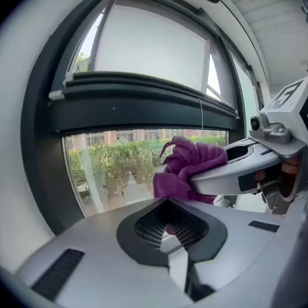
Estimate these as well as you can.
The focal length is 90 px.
<question>Camera-to-point x=143, y=97 range (inches)? Answer in a sentence.</question>
<answer>Relative to the camera, point x=143, y=97 sits at a depth of 8.3 inches.</answer>
<question>Estimate how far from the lens the cloth at x=186, y=170 is. In inches, please. Answer in a sentence.</question>
<answer>From the viewpoint of this photo, the cloth at x=186, y=170 is 4.1 inches away.</answer>
<question>Let me know the depth of point x=245, y=112. In inches, please. Tell me briefly.</question>
<answer>The picture puts point x=245, y=112 at a depth of 15.1 inches.</answer>
<question>Does point x=193, y=215 lie beyond 1.1 inches of the camera? Answer yes or no.</question>
<answer>yes</answer>
<question>What distance separates point x=178, y=217 from the camera (inches)? Tell me briefly.</question>
<answer>The z-distance from the camera to point x=178, y=217 is 3.2 inches.</answer>
<question>am i right that point x=173, y=156 is further from camera than point x=120, y=149
Answer yes or no.</question>
<answer>no</answer>
<question>what depth is point x=174, y=227 at
In inches, please. Tell me briefly.</question>
<answer>Point x=174, y=227 has a depth from the camera of 3.5 inches.</answer>
